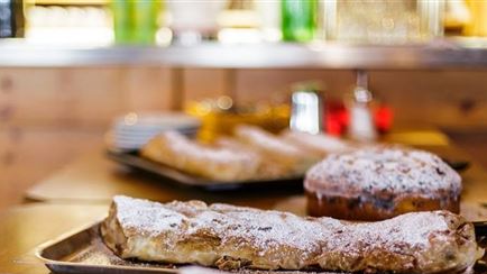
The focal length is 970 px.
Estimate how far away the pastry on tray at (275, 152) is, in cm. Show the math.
Endpoints: (234, 128), (311, 165)
Actual span ≈ 17.7 cm
Apparent span = √((311 - 234)² + (165 - 128)²) = 85 px
Depth = focal length · actual span / apparent span = 970 · 17.7 / 85 = 202.0 cm
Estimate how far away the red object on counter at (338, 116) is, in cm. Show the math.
Endpoints: (336, 99), (336, 136)
Actual span ≈ 10.6 cm
Apparent span = 136 - 99 = 37 px
Depth = focal length · actual span / apparent span = 970 · 10.6 / 37 = 277.9 cm
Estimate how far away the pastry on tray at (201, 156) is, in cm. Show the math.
Endpoints: (144, 144), (258, 172)
Actual span ≈ 22.8 cm
Apparent span = √((258 - 144)² + (172 - 144)²) = 117 px
Depth = focal length · actual span / apparent span = 970 · 22.8 / 117 = 189.0 cm
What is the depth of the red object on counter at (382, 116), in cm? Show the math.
Endpoints: (383, 103), (383, 133)
Actual span ≈ 8.9 cm
Apparent span = 133 - 103 = 30 px
Depth = focal length · actual span / apparent span = 970 · 8.9 / 30 = 287.8 cm
